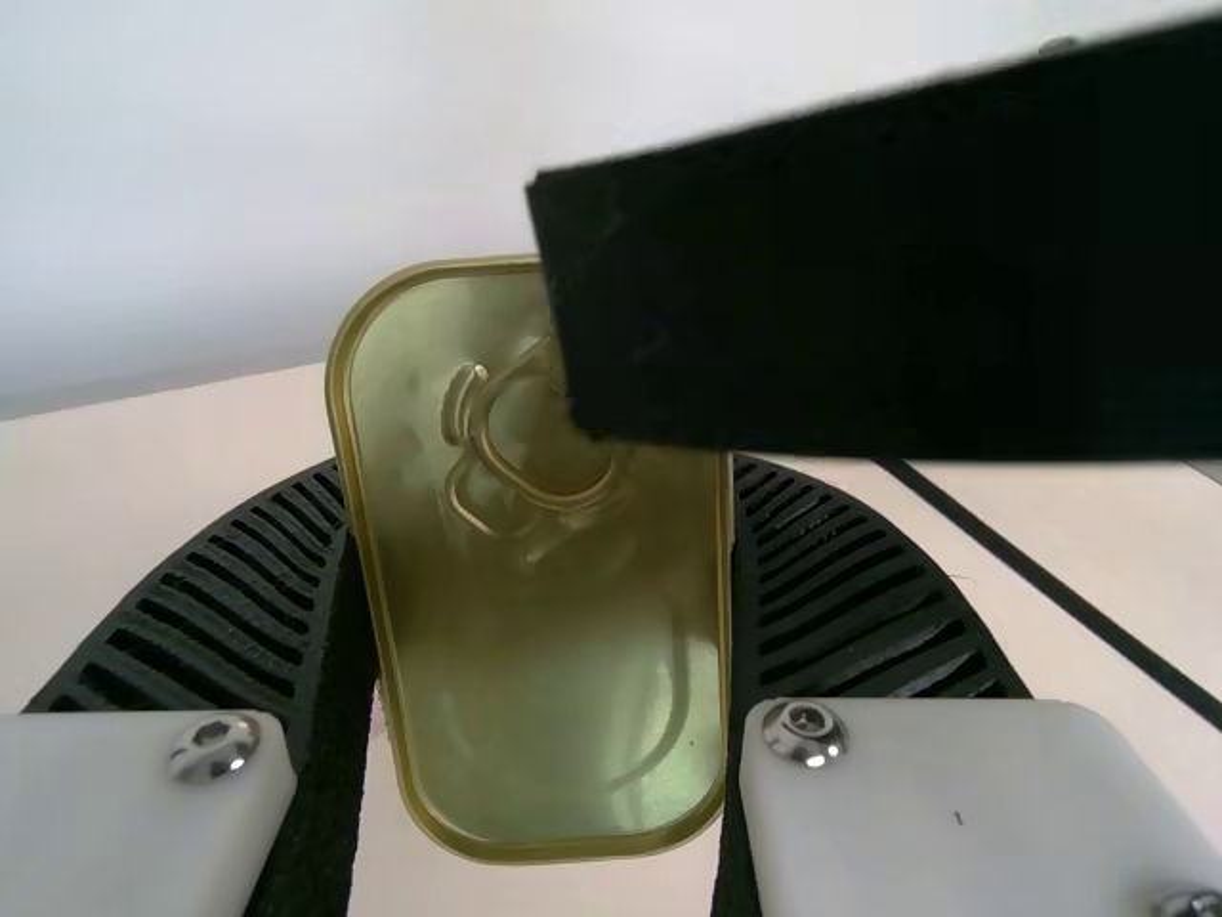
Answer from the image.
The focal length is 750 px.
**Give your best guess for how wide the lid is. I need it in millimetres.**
50mm

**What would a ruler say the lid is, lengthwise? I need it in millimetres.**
86mm

